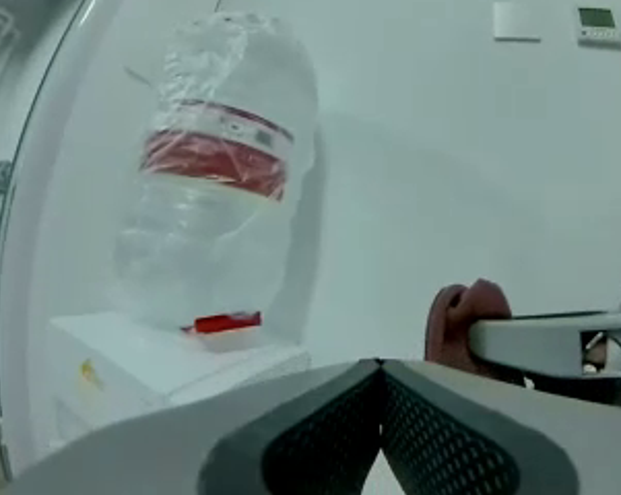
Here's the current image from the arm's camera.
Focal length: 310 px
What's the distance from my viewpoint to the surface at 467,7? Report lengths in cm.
About 45.2 cm from the camera.
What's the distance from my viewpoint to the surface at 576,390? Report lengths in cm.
About 14.3 cm from the camera.
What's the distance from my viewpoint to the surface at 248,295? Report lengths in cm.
About 43.3 cm from the camera.
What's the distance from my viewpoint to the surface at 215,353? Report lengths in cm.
About 39.9 cm from the camera.
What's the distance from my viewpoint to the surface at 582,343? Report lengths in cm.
About 13.4 cm from the camera.
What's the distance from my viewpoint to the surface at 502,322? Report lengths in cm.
About 17.6 cm from the camera.
